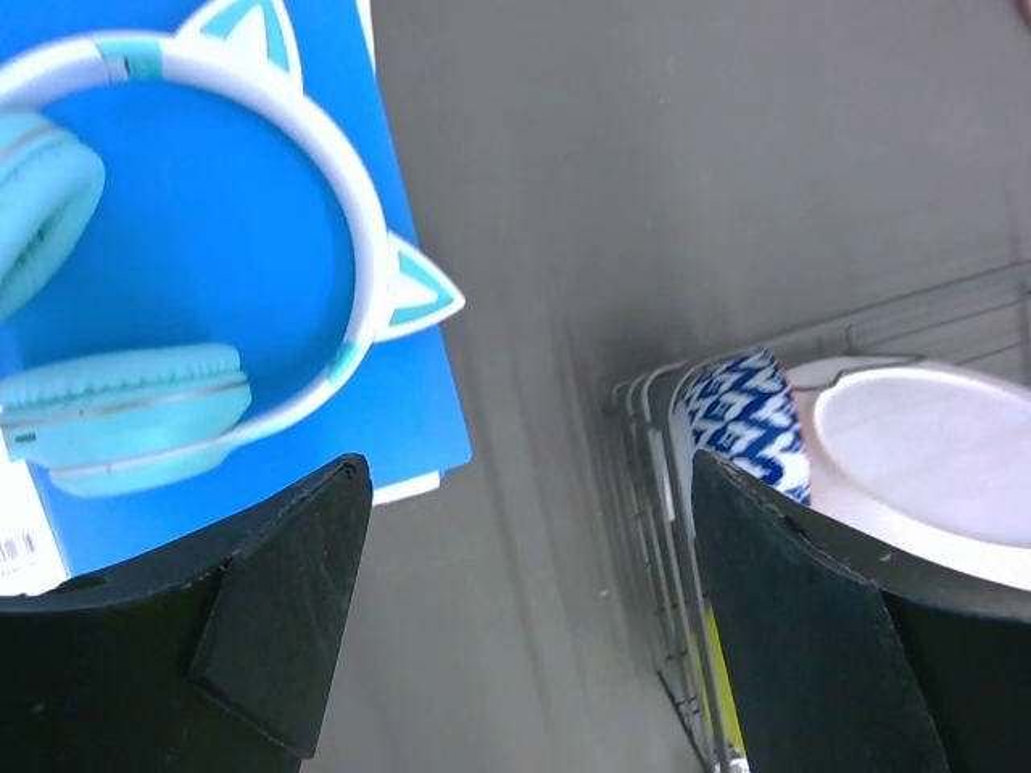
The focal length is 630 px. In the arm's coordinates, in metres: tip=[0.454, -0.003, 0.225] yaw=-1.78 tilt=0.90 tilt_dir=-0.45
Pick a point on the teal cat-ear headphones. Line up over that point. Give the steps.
Teal cat-ear headphones: at (123, 422)
Spot straight below the gripper: (426, 421)
Error right in the picture: about -0.121 m
Error up in the picture: about 0.007 m
Picture right, in the arm's axes = (cos(yaw), sin(yaw)) = (cos(-1.78), sin(-1.78)) = (-0.208, -0.978)
Picture up, in the arm's axes = (-sin(yaw), cos(yaw)) = (0.978, -0.208)
Move = error right * picture right + error up * picture up = -0.121 * (-0.208, -0.978) + 0.007 * (0.978, -0.208) = (0.032, 0.117) m
New position = tip + move = (0.454, -0.003) + (0.032, 0.117) = (0.486, 0.114) m
Distance to move = sqrt(0.032^2 + 0.117^2) = 0.121 m
Already lined up (within 0.02 m)? 0.121 >= 0.02, so no
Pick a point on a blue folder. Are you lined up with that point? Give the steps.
Blue folder: at (216, 234)
Spot straight below the gripper: (426, 421)
Error right in the picture: about -0.102 m
Error up in the picture: about 0.093 m
Picture right, in the arm's axes = (cos(yaw), sin(yaw)) = (cos(-1.78), sin(-1.78)) = (-0.208, -0.978)
Picture up, in the arm's axes = (-sin(yaw), cos(yaw)) = (0.978, -0.208)
Move = error right * picture right + error up * picture up = -0.102 * (-0.208, -0.978) + 0.093 * (0.978, -0.208) = (0.112, 0.080) m
New position = tip + move = (0.454, -0.003) + (0.112, 0.080) = (0.566, 0.077) m
Distance to move = sqrt(0.112^2 + 0.080^2) = 0.138 m
Lined up (within 0.02 m)? 0.138 >= 0.02, so no
